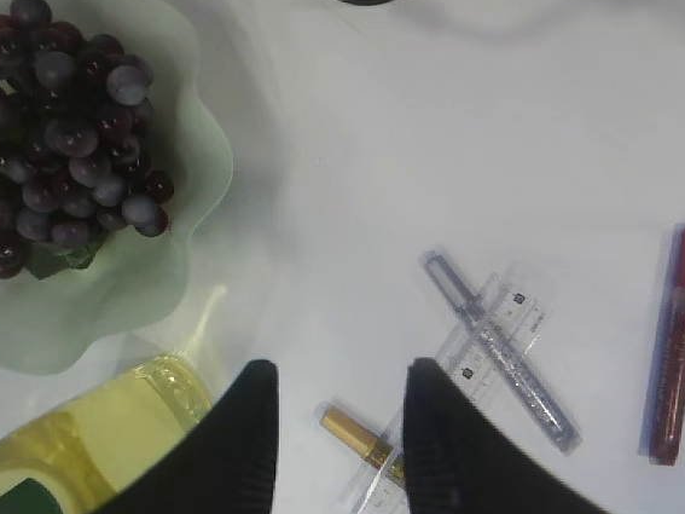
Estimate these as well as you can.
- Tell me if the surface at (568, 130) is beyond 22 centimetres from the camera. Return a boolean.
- True
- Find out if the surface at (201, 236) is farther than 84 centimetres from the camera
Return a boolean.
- False
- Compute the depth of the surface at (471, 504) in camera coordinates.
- 7.2 centimetres.
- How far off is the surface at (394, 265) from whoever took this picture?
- 34.6 centimetres.
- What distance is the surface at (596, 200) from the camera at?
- 33.8 centimetres.
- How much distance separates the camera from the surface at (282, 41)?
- 35.0 centimetres.
